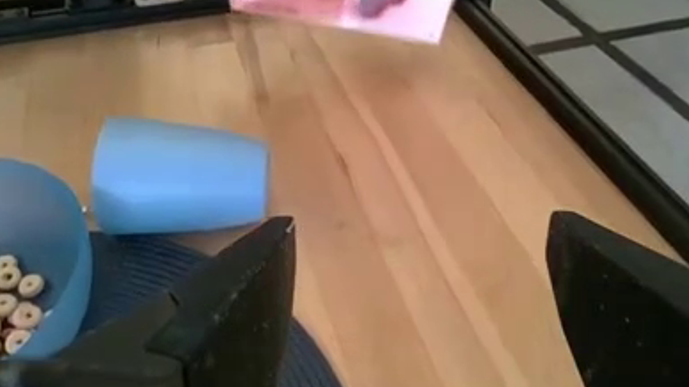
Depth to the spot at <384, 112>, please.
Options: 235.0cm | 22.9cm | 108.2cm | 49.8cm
49.8cm
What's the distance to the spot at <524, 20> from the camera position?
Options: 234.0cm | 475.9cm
234.0cm
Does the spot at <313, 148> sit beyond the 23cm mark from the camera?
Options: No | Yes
Yes
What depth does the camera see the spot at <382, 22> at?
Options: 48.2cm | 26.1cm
48.2cm
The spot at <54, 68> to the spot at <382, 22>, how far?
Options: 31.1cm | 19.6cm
31.1cm
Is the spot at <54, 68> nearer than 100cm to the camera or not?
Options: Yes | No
Yes
